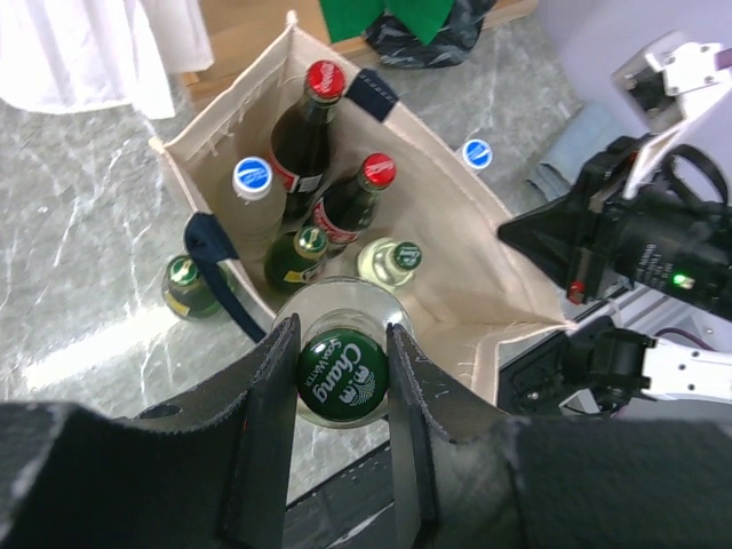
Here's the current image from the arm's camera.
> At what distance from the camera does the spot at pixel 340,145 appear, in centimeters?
Maybe 44.7 centimeters.
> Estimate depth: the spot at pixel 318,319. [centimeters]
It's 15.9 centimeters away.
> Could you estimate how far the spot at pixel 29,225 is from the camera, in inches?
19.5 inches or so.
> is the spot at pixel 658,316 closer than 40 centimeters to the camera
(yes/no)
No.
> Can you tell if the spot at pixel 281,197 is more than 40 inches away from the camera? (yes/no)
No.
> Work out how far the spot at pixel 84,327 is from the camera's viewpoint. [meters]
The depth is 0.495 meters.
